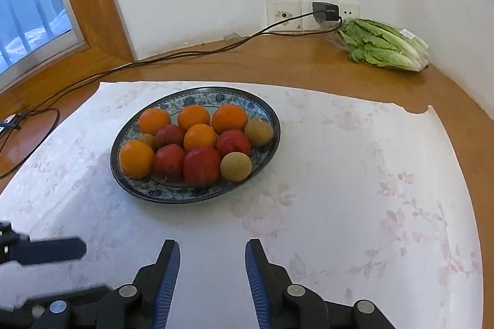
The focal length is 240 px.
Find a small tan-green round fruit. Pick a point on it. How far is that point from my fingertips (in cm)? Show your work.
Where the fingertips would meet: at (216, 251), depth ≈ 12.9 cm
Small tan-green round fruit: at (235, 167), depth ≈ 17.9 cm
Forward = object depth - fingertip depth = 17.9 - 12.9 = 5.0 cm
Right of the fingertips ≈ 1.5 cm
Down from the fingertips ≈ -5.0 cm
Straight-line distance = sqrt(forward^2 + right^2 + down^2) = sqrt(5.0^2 + 1.5^2 + (-5.0)^2) = 7.2 cm
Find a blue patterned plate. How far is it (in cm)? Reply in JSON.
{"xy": [152, 189], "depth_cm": 20.7}
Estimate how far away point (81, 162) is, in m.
0.266
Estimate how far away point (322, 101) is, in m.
0.269
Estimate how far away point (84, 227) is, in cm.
20.3
